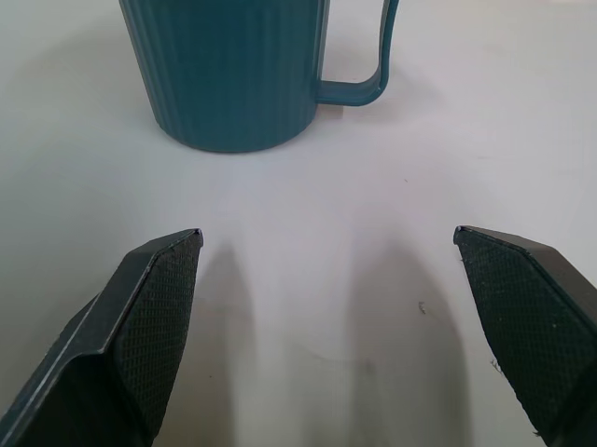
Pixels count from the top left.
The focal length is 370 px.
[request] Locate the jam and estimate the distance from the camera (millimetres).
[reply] I can't spot any jam.
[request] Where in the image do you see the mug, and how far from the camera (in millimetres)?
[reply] column 229, row 69, 123 mm
